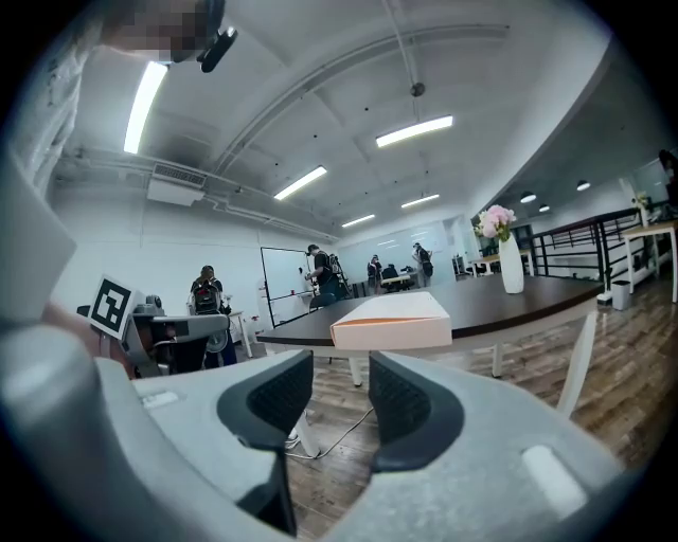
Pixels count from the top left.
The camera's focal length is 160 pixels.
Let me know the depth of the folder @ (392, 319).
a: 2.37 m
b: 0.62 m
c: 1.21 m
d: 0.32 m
d
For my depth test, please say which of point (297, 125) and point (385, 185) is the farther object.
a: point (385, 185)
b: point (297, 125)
a
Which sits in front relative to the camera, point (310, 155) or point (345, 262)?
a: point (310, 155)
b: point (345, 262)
a
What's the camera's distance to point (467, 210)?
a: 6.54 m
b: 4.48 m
b
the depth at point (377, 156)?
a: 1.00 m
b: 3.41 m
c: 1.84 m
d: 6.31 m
b
